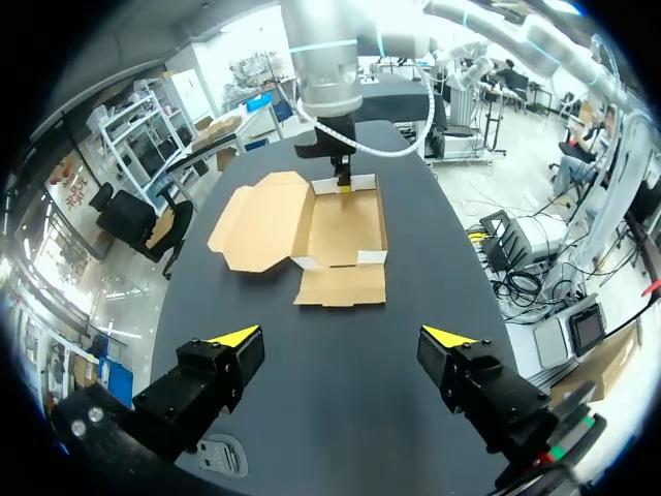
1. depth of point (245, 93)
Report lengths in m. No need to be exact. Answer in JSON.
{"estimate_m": 3.14}
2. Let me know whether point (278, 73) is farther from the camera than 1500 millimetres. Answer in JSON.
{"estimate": true}
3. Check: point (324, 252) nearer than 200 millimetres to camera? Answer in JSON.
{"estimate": false}
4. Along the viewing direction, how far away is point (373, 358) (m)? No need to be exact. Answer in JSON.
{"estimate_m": 0.27}
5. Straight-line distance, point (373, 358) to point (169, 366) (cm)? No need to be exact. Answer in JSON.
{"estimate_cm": 42}
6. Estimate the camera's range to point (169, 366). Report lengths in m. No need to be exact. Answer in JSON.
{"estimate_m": 0.31}
